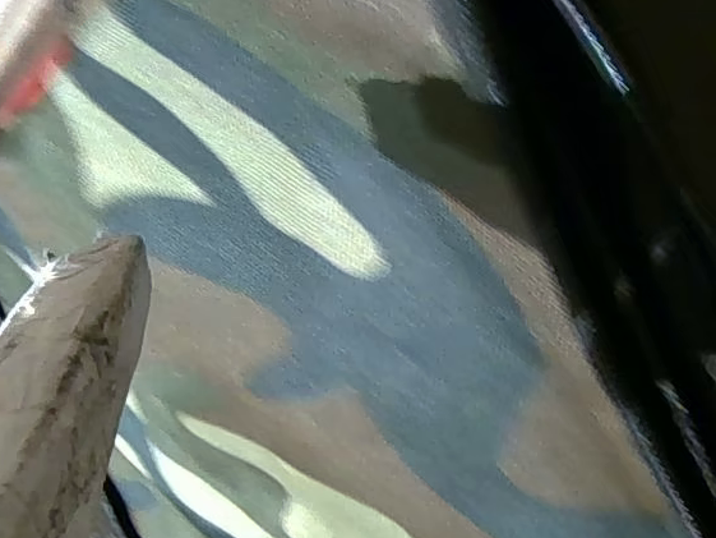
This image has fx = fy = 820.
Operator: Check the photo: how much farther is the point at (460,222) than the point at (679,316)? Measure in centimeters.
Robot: 2.5 cm
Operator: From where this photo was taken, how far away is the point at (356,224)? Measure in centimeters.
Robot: 18.4 cm
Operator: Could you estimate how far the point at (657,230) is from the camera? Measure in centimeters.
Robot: 13.1 cm
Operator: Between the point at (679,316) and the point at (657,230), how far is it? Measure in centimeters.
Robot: 1.6 cm
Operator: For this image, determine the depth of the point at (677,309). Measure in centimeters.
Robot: 13.6 cm
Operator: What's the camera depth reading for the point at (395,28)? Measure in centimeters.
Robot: 14.4 cm
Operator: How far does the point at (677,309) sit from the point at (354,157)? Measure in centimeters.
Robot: 7.2 cm
